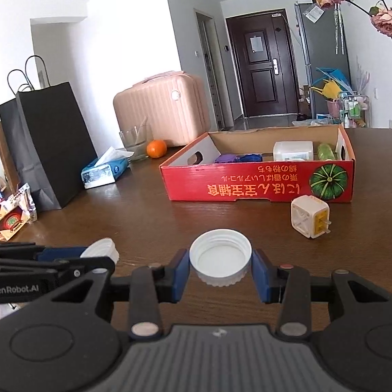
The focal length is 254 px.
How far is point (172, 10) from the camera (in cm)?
242.7
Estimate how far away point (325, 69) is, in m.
2.367
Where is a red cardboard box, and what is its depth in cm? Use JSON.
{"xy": [261, 185], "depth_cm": 39.0}
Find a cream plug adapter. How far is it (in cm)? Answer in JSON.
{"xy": [310, 221], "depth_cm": 29.1}
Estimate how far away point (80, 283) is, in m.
0.077
